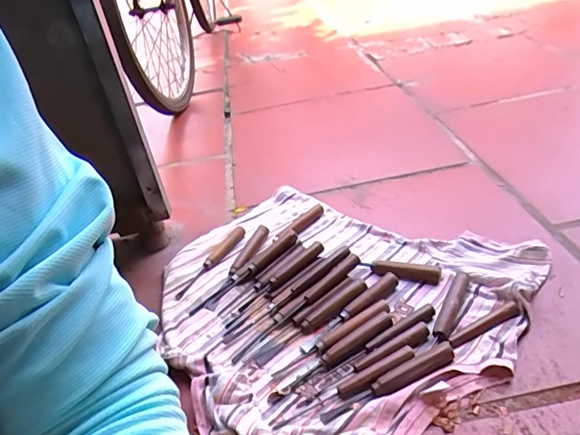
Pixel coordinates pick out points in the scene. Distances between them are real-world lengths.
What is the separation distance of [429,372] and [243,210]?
1.760 feet

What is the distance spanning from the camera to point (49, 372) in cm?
16.6

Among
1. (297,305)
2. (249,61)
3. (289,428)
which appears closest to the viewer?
(289,428)

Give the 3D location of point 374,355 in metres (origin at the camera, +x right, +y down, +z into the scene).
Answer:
(0.107, 0.176, 0.577)

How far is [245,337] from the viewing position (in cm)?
64.1

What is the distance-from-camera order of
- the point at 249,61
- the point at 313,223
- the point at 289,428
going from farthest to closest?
the point at 249,61
the point at 313,223
the point at 289,428

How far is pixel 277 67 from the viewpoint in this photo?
2.027 m

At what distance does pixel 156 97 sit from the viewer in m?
1.431

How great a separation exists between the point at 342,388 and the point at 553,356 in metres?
0.261

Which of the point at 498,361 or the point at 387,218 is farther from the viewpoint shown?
the point at 387,218

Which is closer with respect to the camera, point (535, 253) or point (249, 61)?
point (535, 253)

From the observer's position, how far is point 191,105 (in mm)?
1680

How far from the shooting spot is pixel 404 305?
64.8cm

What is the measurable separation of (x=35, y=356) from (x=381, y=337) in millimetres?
495

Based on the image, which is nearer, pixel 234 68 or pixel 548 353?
pixel 548 353

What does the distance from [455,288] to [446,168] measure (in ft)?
1.382

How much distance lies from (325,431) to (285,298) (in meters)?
0.213

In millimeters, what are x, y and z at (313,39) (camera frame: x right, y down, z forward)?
(141, -1069, 2732)

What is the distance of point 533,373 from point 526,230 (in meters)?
0.357

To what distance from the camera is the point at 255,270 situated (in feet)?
2.462

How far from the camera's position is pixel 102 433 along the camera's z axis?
17.2 centimetres

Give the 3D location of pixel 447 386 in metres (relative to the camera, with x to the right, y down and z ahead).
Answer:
(0.181, 0.195, 0.525)

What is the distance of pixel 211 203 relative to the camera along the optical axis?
3.374ft
